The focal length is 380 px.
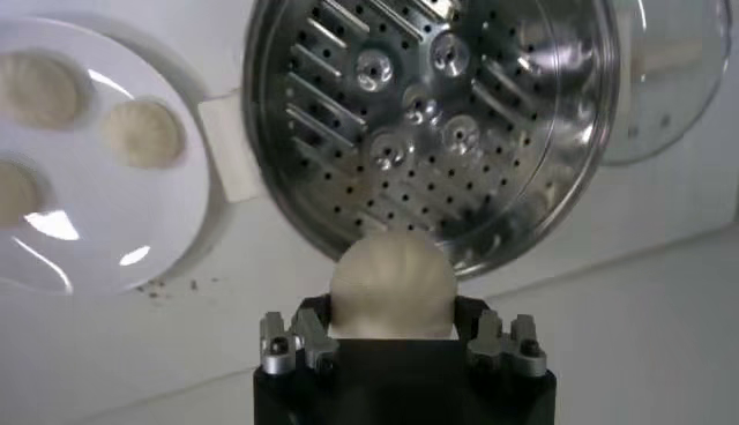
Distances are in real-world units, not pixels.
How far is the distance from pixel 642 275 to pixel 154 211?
705 millimetres

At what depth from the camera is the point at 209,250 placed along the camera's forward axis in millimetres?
511

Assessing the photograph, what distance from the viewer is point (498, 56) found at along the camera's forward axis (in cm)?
35.5

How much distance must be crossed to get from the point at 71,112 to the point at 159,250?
189 mm

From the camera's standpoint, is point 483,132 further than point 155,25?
No

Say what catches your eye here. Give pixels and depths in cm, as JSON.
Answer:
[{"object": "perforated steel basket", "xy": [463, 105], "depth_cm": 36.2}]

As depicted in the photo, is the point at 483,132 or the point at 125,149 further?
the point at 125,149

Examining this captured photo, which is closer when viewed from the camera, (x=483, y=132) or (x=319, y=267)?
(x=483, y=132)

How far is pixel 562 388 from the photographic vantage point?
419 mm

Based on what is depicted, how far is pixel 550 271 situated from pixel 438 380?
0.530m

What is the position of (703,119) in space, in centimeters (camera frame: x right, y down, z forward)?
(50.0, -14.3, 56.8)

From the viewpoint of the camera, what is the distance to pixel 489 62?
35.4 cm

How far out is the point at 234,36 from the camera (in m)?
0.446

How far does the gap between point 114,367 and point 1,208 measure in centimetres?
25.8

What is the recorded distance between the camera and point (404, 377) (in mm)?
144

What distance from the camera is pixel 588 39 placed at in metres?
0.311

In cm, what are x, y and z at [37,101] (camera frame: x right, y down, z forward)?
(-38.5, -12.9, 42.9)

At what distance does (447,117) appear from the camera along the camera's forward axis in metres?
0.363
